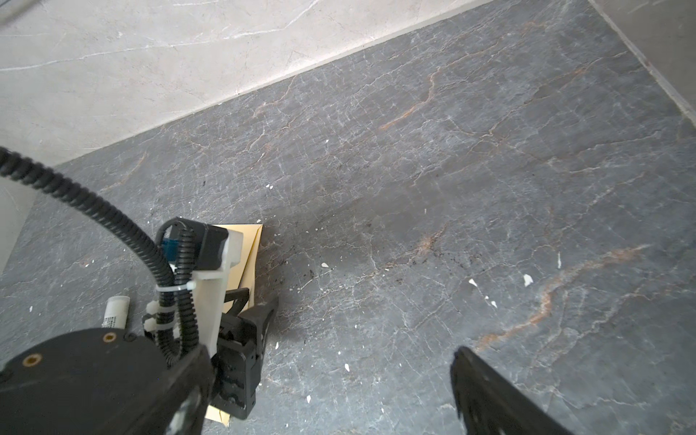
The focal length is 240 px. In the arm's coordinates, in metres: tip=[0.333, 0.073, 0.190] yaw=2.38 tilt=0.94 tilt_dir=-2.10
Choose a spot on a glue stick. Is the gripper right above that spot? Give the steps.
Glue stick: pixel (116, 310)
Spot straight below the gripper: (382, 345)
Error right in the image: about -0.372 m
Error up in the image: about 0.041 m
Image right, in the arm's axes = (cos(yaw), sin(yaw)) = (cos(2.38), sin(2.38)) = (-0.724, 0.690)
Image up, in the arm's axes = (-sin(yaw), cos(yaw)) = (-0.690, -0.724)
Move = error right * image right + error up * image up = -0.372 * (-0.724, 0.690) + 0.041 * (-0.690, -0.724) = (0.241, -0.286) m
Target = tip + move = (0.333, 0.073) + (0.241, -0.286) = (0.574, -0.213) m
Length of the move = sqrt(0.241^2 + (-0.286)^2) = 0.374 m
Lined up (within 0.02 m)? 0.374 >= 0.02, so no
